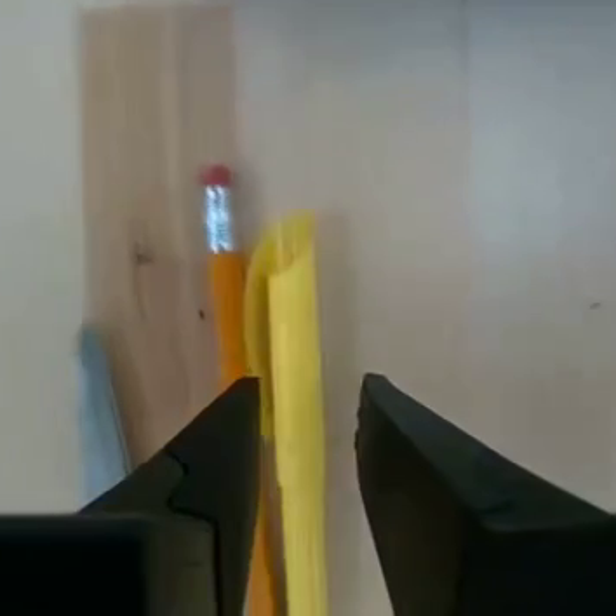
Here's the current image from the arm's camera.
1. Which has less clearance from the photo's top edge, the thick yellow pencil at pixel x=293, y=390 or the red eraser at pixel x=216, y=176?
the red eraser
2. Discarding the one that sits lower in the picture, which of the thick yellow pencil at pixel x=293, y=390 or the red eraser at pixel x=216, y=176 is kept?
the red eraser
